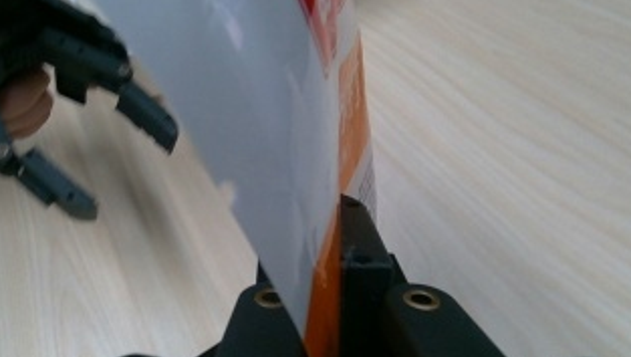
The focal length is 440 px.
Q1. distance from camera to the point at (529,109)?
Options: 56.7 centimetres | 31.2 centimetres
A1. 31.2 centimetres

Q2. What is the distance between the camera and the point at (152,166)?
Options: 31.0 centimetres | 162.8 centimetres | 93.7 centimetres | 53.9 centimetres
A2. 31.0 centimetres

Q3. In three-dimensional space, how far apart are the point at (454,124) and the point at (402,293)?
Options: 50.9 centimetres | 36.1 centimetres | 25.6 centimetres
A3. 25.6 centimetres

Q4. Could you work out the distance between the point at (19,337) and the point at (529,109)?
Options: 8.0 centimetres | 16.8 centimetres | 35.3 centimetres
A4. 35.3 centimetres

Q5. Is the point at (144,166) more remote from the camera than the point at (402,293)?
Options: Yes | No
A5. Yes

